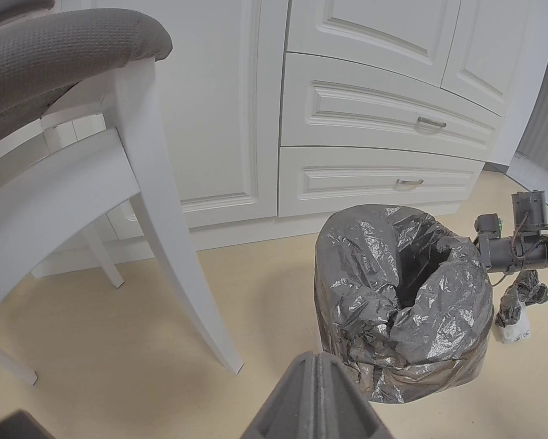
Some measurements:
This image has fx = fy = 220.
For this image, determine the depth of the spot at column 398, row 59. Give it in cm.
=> Approximately 35.9 cm.
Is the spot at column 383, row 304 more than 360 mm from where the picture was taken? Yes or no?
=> No
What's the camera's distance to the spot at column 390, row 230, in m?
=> Roughly 0.263 m from the viewpoint.
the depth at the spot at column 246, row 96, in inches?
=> The depth is 14.8 in.
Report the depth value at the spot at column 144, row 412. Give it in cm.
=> I'd say 25.9 cm.
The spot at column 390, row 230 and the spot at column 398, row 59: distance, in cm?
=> Around 39.0 cm.
